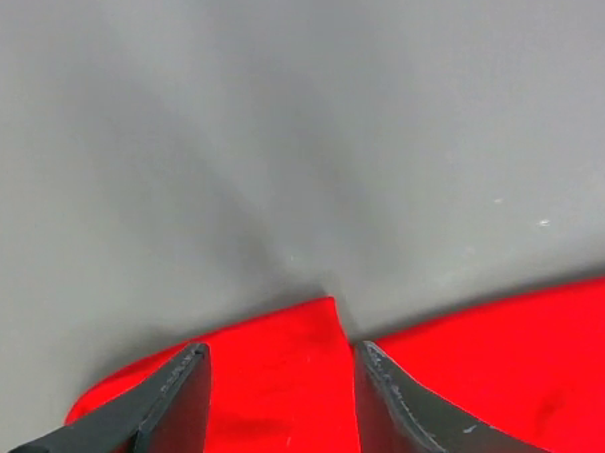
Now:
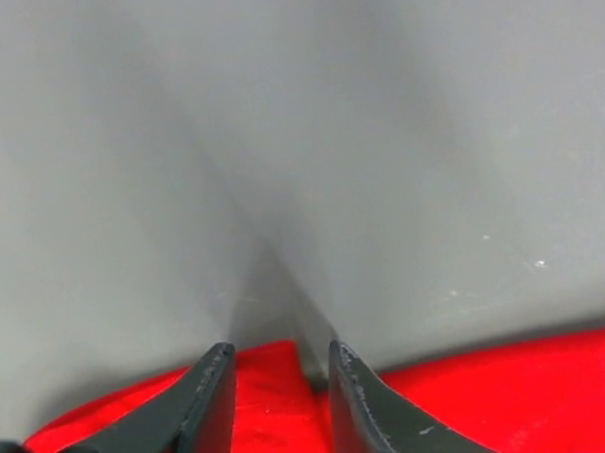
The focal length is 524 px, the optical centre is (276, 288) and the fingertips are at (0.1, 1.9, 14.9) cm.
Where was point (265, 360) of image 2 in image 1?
[304, 315]
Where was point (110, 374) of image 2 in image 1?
[163, 333]
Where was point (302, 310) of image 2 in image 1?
[341, 268]
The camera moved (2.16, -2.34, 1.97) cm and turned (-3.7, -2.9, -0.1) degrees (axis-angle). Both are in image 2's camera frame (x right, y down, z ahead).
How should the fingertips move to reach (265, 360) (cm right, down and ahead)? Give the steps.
Same point in image 1: (304, 315)
Lens distortion: small
With the camera's turn undone = (304, 315) rotated by (3.7, 2.9, 0.1) degrees = (331, 281)
Parallax in y = 281 - 360 = -79 px
Pixels from centre = 281 - 288 = -7 px
Depth = (focal length * move down - pixels from centre * move ahead) / parallax = (524 * (-2.34) - (-7) * 1.97) / (-79) = (-1226.16 - (-13.79)) / (-79) = -1212.37 / (-79) = 15.3 cm
Right of the camera = (x - centre x) * depth / focal length = (265 - 276) * 15.3 / 524 = -0.3 cm
Down from the camera = (y - centre y) * depth / focal length = (360 - 288) * 15.3 / 524 = 2.1 cm
Offset = (right, down, depth) - fingertips = (-0.3, 2.1, 15.3) - (0.1, 1.9, 14.9) = (-0.4, 0.2, 0.4) cm
If I closed now, would that point be between the fingertips? yes
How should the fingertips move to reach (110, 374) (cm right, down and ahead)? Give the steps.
Same point in image 1: (163, 333)
Lens distortion: small
With the camera's turn undone = (163, 333) rotated by (3.7, 2.9, 0.1) degrees = (191, 299)
Parallax in x = 191 - 110 = 81 px
Pixels from centre = 191 - 276 = -85 px
Depth = (focal length * move right - pixels from centre * move ahead) / parallax = (524 * 2.16 - (-85) * 1.97) / 81 = (1131.84 - (-167.45)) / 81 = 1299.29 / 81 = 16.0 cm
Right of the camera = (x - centre x) * depth / focal length = (110 - 276) * 16.0 / 524 = -5.1 cm
Down from the camera = (y - centre y) * depth / focal length = (374 - 288) * 16.0 / 524 = 2.6 cm
Offset = (right, down, depth) - fingertips = (-5.1, 2.6, 16.0) - (0.1, 1.9, 14.9) = (-5.2, 0.7, 1.1) cm
If I closed now, would that point be between the fingertips? no
